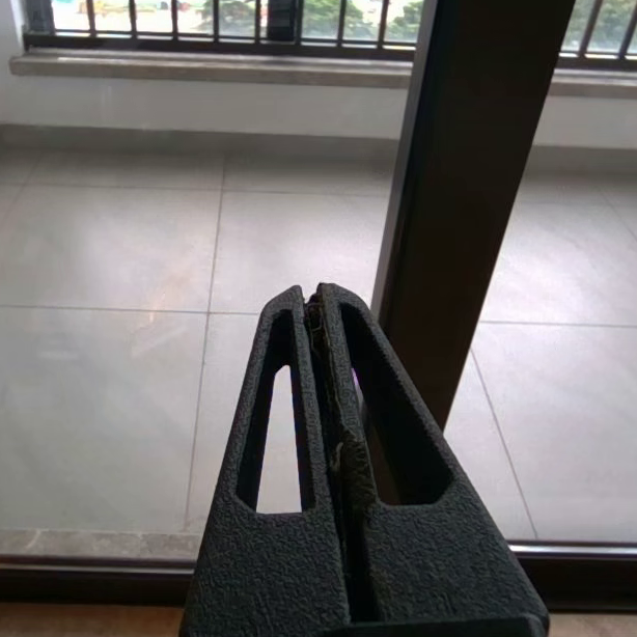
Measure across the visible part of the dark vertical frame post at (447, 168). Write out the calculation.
Real size ≈ 10.2 cm
Edge pixels: (399, 154), (517, 189)
Size in pixels = √((517 - 399)² + (189 - 154)²) = 123 px
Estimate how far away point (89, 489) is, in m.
1.215
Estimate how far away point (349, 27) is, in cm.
213.7
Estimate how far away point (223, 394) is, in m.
1.396
